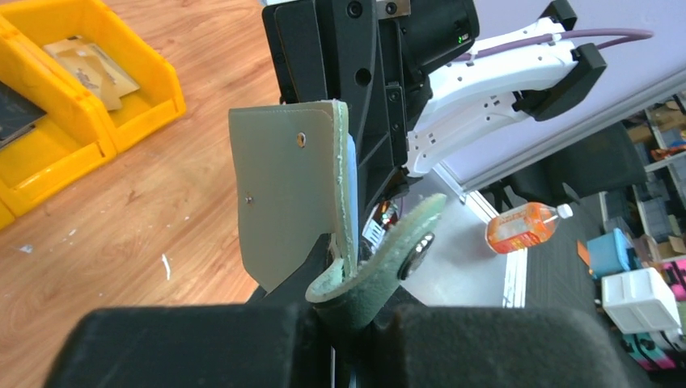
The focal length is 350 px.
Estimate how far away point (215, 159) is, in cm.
53.8
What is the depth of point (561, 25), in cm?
36.7
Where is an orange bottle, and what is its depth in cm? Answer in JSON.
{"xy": [522, 228], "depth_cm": 83.8}
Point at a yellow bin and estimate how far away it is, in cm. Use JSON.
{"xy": [48, 20], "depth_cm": 42.4}
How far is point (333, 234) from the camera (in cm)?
13.4
